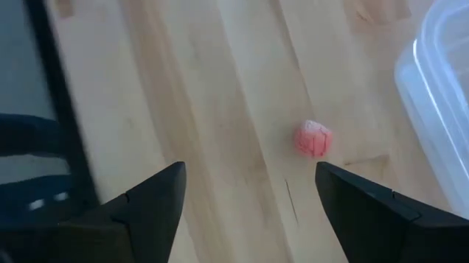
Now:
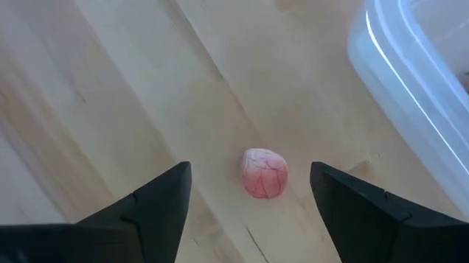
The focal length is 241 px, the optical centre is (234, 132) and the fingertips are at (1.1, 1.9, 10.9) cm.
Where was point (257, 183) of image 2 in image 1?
[310, 140]
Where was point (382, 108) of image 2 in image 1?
[410, 119]
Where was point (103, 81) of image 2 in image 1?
[216, 49]
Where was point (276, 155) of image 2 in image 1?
[326, 128]
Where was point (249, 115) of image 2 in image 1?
[312, 97]
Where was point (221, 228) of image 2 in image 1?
[267, 176]
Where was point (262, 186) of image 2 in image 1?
[313, 143]
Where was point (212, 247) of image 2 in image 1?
[257, 189]
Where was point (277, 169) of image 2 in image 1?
[326, 135]
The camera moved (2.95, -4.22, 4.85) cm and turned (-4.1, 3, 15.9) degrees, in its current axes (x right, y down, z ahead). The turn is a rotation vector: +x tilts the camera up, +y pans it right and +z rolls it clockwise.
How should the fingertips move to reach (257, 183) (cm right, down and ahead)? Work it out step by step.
In image 1: (310, 140)
Lens distortion: small
Corrected for the turn = (310, 140) rotated by (4.1, -3, -15.9) degrees = (294, 104)
Disparity in y = 104 - 183 = -79 px
Pixels from centre = 104 - 132 = -28 px
Depth = (focal length * move down - pixels from centre * move ahead) / disparity = (241 * (-4.22) - (-28) * 4.85) / (-79) = (-1017.02 - (-135.8)) / (-79) = -881.22 / (-79) = 11.2 cm
Right of the camera = (x - centre x) * depth / focal length = (257 - 234) * 11.2 / 241 = 1.1 cm
Down from the camera = (y - centre y) * depth / focal length = (183 - 132) * 11.2 / 241 = 2.4 cm
From the fingertips = (right, down, depth) - fingertips = (1.1, 2.4, 11.2) - (1.1, 1.9, 10.9) = (0.0, 0.5, 0.3) cm
Between the fingers? yes
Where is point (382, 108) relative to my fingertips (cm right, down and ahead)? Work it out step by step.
In image 1: (410, 119)
Lens distortion: small
Corrected for the turn = (410, 119) rotated by (4.1, -3, -15.9) degrees = (381, 57)
Disparity in y = 57 - 108 = -51 px
Pixels from centre = 57 - 132 = -75 px
Depth = (focal length * move down - pixels from centre * move ahead) / disparity = (241 * (-4.22) - (-75) * 4.85) / (-51) = (-1017.02 - (-363.75)) / (-51) = -653.27 / (-51) = 12.8 cm
Right of the camera = (x - centre x) * depth / focal length = (382 - 234) * 12.8 / 241 = 7.9 cm
Down from the camera = (y - centre y) * depth / focal length = (108 - 132) * 12.8 / 241 = -1.3 cm
From the fingertips = (right, down, depth) - fingertips = (7.9, -1.3, 12.8) - (1.1, 1.9, 10.9) = (6.8, -3.2, 1.9) cm
Between the fingers? no
